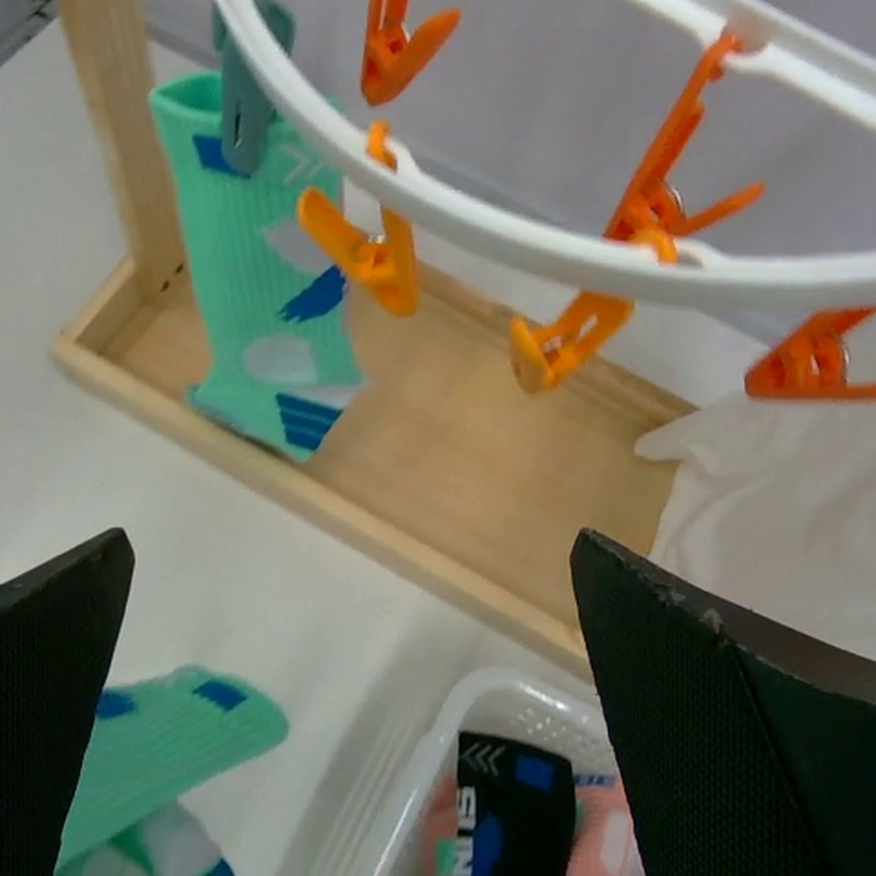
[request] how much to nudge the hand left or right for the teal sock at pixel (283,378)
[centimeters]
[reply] Left by 4.5 cm
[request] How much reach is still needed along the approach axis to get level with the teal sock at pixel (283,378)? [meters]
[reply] 0.224 m
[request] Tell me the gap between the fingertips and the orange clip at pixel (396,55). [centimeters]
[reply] 18.1 cm
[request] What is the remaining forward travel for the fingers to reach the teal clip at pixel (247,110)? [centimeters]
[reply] 16.4 cm
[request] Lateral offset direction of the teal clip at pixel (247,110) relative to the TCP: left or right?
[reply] Left
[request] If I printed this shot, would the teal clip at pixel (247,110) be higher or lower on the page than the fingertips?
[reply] Higher
